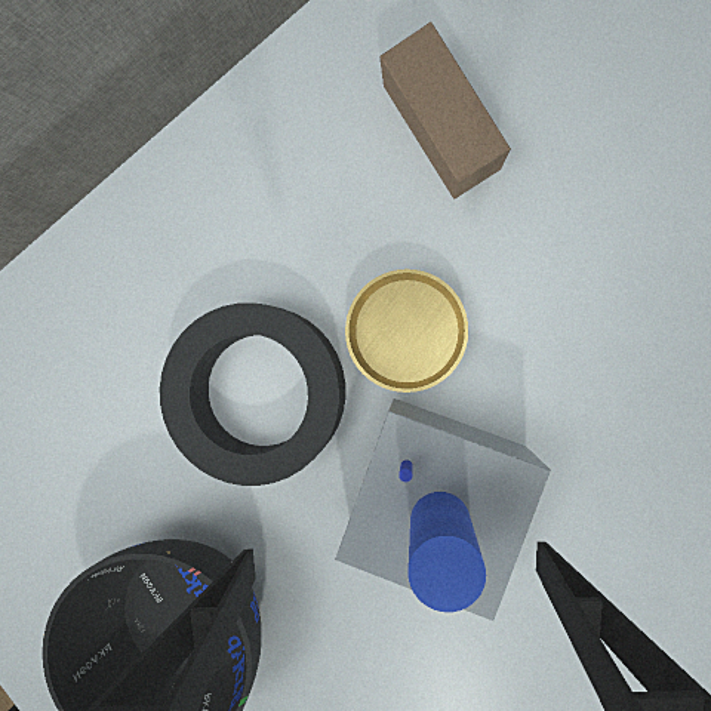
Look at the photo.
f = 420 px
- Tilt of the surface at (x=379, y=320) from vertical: 90°
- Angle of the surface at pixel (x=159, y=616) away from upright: 90°
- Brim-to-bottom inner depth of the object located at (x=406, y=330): 1 cm
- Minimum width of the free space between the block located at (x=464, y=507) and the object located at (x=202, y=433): 3 cm
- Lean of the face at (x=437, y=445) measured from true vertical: 90°
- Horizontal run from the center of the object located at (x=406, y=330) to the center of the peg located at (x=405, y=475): 7 cm
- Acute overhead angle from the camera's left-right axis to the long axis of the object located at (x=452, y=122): 58°
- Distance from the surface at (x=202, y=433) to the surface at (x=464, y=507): 17 cm
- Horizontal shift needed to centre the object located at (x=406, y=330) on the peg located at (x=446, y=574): 11 cm
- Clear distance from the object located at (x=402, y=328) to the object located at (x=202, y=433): 1 cm
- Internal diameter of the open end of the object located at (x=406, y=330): 7 cm
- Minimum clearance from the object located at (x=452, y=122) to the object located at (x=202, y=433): 12 cm
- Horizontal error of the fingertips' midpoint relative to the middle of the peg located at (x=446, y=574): 3 cm
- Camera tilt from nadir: 9°
